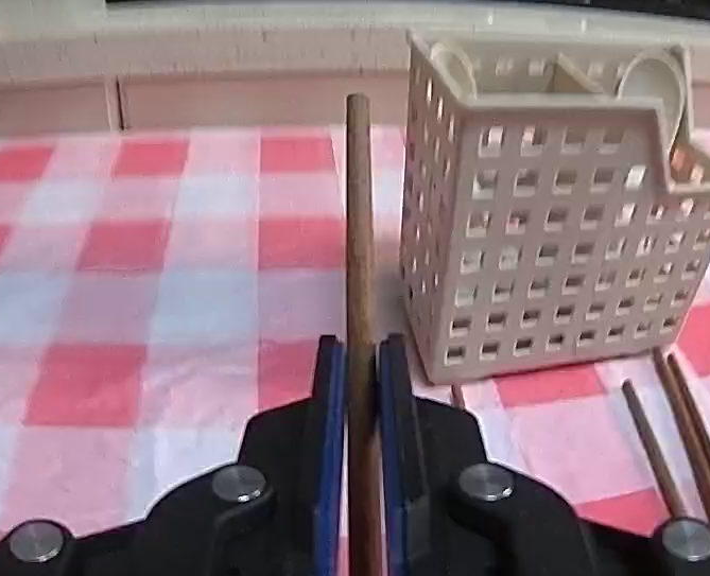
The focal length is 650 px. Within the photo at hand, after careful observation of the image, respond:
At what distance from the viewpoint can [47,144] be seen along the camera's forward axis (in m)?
0.496

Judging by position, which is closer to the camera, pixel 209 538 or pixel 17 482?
pixel 209 538

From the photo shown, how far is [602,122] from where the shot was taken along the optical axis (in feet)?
0.758

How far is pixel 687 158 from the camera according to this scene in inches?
11.67

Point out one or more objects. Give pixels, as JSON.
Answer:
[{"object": "brown chopstick", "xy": [359, 242]}]

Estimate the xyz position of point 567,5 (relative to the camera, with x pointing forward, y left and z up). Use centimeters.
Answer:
(54.4, -19.8, 25.7)

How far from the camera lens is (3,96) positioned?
46.8 centimetres

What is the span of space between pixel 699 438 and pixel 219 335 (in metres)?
0.246

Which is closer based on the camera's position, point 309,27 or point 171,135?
point 309,27

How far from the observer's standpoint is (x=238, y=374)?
31.6 centimetres

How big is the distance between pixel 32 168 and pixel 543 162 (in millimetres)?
400

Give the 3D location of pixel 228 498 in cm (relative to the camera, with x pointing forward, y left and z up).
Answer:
(7.4, 1.5, -2.5)

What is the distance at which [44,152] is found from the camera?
0.486 m

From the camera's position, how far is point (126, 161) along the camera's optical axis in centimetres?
47.8

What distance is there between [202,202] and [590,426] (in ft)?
0.943

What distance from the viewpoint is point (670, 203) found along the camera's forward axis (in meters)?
0.262

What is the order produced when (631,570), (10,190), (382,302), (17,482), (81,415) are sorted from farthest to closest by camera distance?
(10,190)
(382,302)
(81,415)
(17,482)
(631,570)

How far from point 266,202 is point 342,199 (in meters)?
0.051
